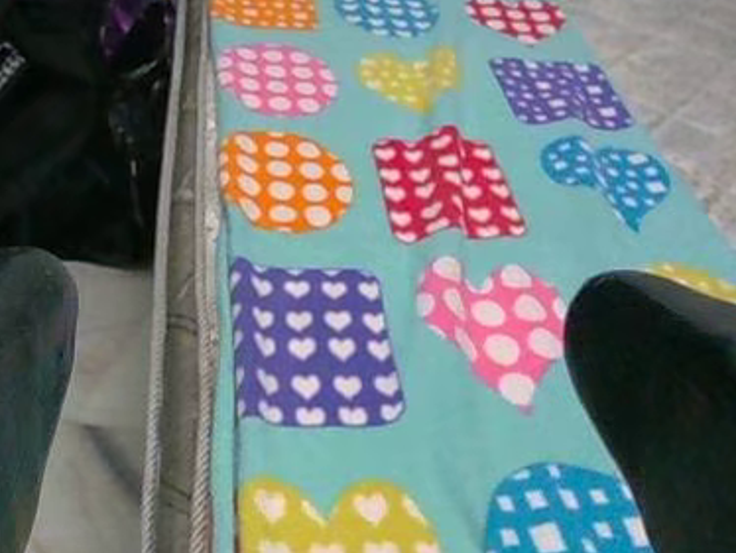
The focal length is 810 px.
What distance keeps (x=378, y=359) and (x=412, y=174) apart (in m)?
0.230

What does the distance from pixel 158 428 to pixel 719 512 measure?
1.708 ft

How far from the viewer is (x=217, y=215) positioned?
25.22 inches

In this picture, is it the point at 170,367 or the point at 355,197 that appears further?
the point at 355,197

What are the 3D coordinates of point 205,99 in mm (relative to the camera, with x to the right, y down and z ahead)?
(-159, -173, 764)

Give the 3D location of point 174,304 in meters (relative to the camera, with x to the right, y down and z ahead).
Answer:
(-0.153, 0.022, 0.619)

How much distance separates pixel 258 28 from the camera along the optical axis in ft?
2.878

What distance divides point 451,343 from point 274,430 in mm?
152

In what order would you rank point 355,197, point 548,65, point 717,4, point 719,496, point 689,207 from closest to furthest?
1. point 719,496
2. point 355,197
3. point 689,207
4. point 548,65
5. point 717,4

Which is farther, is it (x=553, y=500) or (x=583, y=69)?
(x=583, y=69)

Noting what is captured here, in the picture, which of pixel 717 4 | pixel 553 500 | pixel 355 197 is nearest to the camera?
pixel 553 500

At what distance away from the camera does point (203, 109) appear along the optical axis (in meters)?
0.755

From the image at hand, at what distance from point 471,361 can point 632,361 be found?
0.490 meters

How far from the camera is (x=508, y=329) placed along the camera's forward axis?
0.612m

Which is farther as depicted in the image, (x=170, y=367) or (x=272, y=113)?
(x=272, y=113)

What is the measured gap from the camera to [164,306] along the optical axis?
0.636 metres

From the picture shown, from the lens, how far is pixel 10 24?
108.0 centimetres

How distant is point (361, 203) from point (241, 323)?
0.186m

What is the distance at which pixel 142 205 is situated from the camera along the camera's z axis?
41.36 inches

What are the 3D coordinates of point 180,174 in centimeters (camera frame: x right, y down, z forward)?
(-17.4, -9.4, 72.5)

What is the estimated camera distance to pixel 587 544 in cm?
49.2

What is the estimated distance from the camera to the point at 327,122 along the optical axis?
0.772 meters

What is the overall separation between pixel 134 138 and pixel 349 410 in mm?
581
